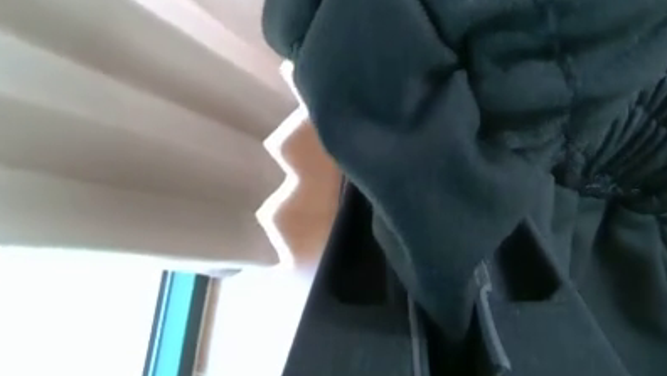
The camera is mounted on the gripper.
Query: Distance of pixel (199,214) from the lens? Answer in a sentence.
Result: The camera sees pixel (199,214) at a depth of 111.8 centimeters.
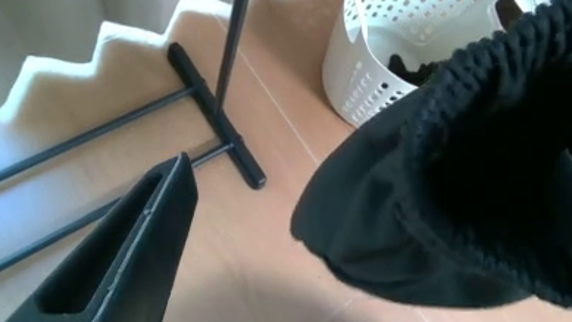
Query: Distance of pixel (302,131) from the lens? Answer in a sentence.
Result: The camera sees pixel (302,131) at a depth of 122.2 centimeters.
